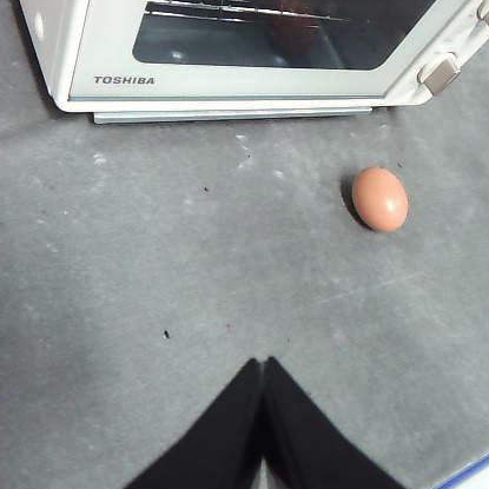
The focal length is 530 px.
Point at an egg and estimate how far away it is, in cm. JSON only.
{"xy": [378, 195], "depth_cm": 45.2}
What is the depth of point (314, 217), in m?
0.447
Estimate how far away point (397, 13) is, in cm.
40.3
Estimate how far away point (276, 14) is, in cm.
35.6
